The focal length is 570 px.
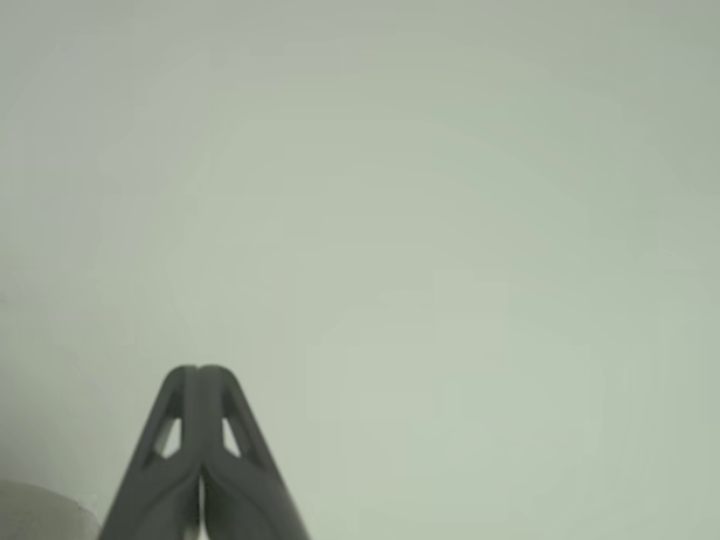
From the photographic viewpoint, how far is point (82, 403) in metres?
0.74

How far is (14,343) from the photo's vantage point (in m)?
0.69

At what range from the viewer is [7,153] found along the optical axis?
60.9 centimetres

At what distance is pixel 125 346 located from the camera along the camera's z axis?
0.69 metres

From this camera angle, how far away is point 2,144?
0.60 meters

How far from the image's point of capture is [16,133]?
603 millimetres

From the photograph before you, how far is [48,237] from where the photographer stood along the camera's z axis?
0.65 metres

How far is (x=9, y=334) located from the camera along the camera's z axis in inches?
26.94

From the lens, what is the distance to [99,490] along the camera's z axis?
785mm
